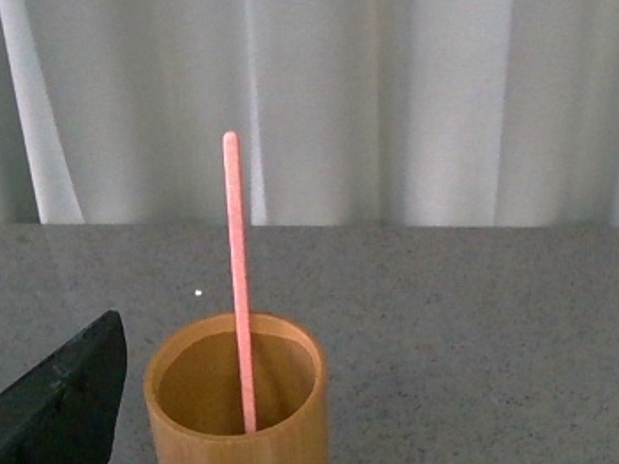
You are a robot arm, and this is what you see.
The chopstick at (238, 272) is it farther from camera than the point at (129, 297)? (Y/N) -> N.
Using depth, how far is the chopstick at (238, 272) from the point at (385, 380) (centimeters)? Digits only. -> 18.7
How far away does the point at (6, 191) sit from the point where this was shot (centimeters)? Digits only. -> 68.0
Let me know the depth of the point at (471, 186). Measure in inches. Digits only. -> 24.3
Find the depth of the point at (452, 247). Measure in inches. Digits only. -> 24.2
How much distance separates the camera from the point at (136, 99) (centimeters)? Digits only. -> 60.8
